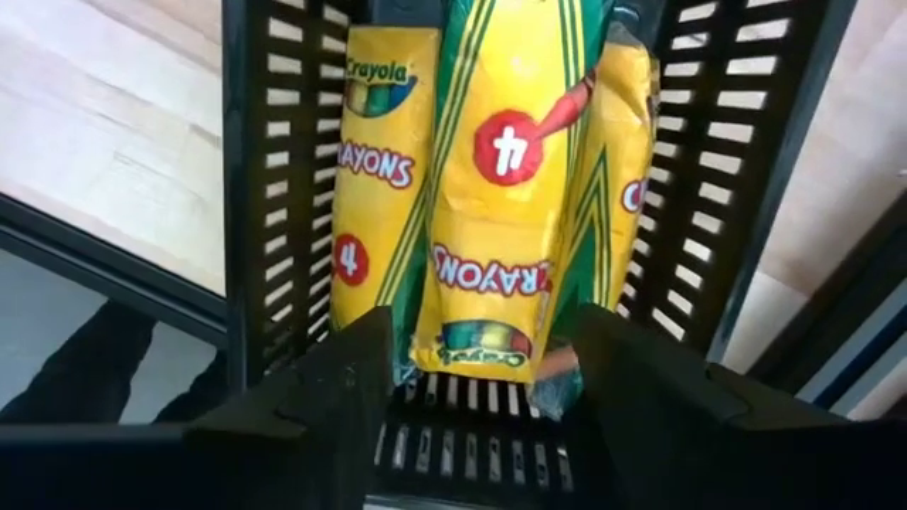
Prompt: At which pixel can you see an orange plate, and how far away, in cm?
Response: No orange plate visible

